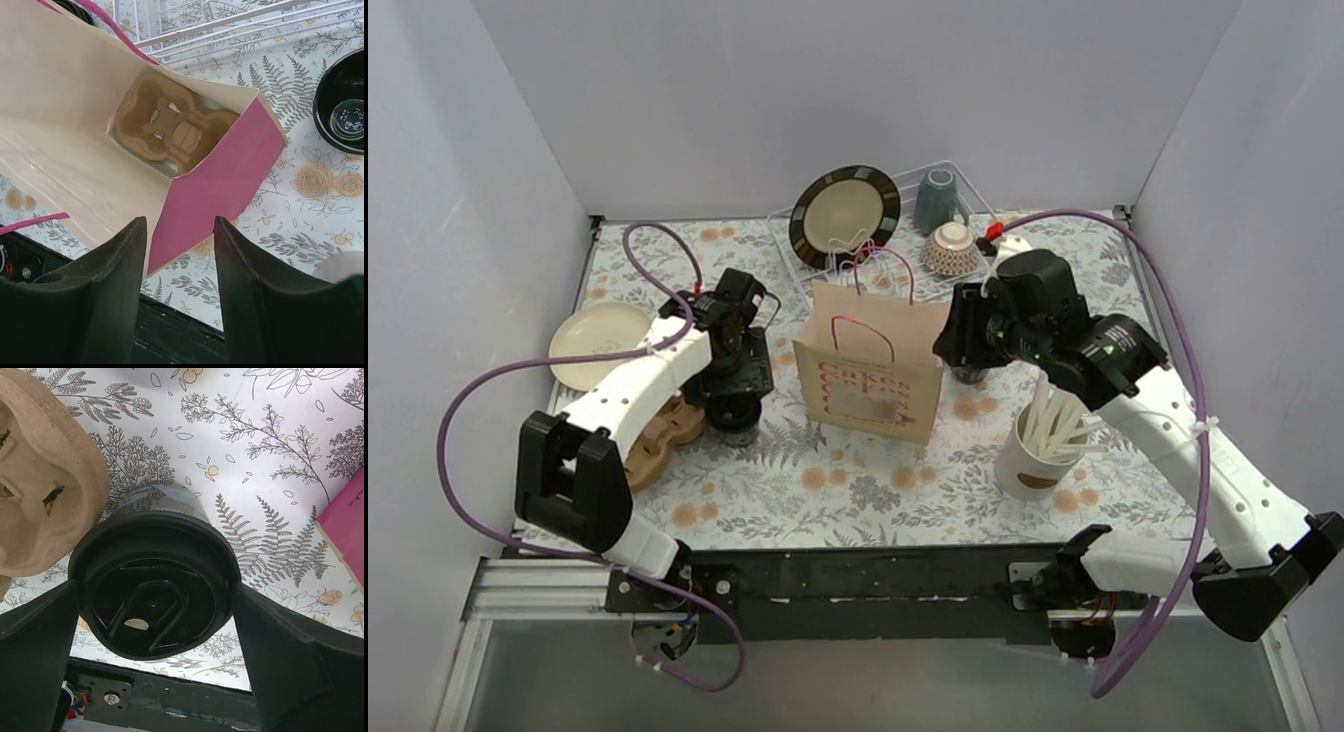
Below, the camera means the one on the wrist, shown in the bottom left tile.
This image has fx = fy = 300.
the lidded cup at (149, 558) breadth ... 7.9 cm
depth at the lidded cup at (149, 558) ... 13.0 cm
